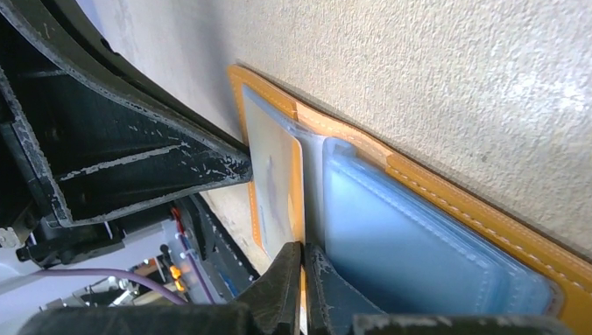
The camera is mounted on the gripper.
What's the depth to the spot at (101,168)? 6.3in
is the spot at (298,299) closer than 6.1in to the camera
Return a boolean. true
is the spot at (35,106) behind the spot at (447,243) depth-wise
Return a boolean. true
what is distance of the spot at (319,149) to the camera 4.7in
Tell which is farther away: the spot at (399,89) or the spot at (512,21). the spot at (399,89)
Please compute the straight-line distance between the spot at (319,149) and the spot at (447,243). 2.0in
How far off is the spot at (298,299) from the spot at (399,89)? 2.1in
